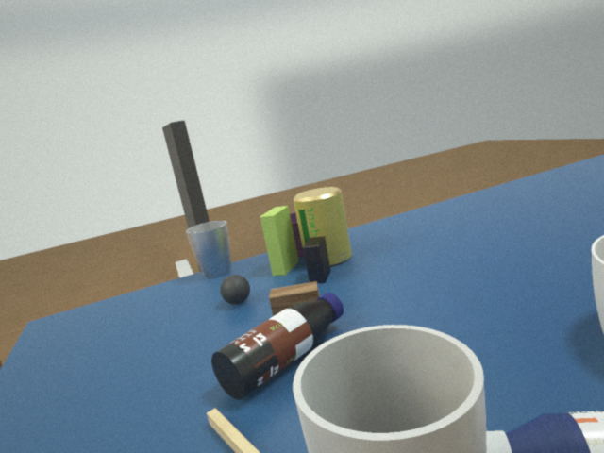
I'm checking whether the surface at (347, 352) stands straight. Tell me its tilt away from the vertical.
1°
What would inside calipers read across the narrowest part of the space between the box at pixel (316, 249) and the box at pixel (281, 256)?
4.6 centimetres
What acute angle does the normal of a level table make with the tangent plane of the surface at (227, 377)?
0°
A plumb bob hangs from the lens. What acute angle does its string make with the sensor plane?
14°
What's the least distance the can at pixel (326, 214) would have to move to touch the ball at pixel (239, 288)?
11.3 centimetres
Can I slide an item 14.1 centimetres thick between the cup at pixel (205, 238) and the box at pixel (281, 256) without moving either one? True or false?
false
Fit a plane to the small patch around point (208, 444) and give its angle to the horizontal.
0°
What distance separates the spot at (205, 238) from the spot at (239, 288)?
14.2 centimetres
